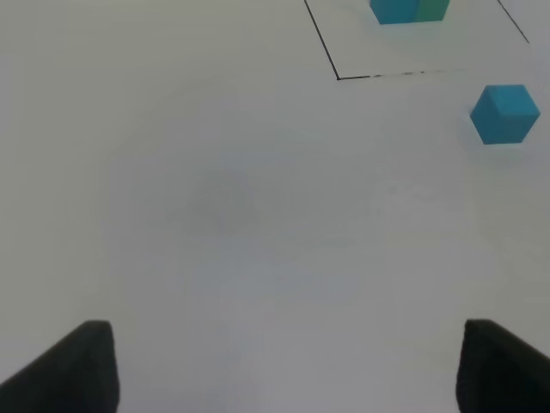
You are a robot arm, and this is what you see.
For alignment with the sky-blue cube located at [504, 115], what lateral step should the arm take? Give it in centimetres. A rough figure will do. Should be 20 centimetres right.
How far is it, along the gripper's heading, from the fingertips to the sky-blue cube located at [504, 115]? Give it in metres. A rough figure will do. 0.37 metres along the approach axis.
